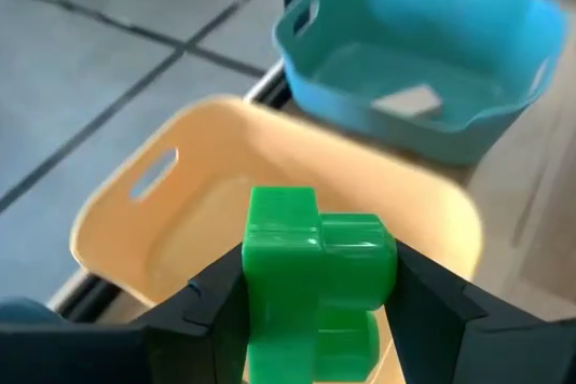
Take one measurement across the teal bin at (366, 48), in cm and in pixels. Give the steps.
Actual size ≈ 18.7 cm
Opposite edges: (289, 82), (549, 82)
Size in the image = 549 - 289 = 260 px
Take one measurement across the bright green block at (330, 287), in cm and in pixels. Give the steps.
Actual size ≈ 3.6 cm
Opposite edges: (248, 287), (392, 287)
Size in the image = 392 - 248 = 144 px
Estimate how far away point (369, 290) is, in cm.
8.6
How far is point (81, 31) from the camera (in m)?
1.90
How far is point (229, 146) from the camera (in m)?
0.28
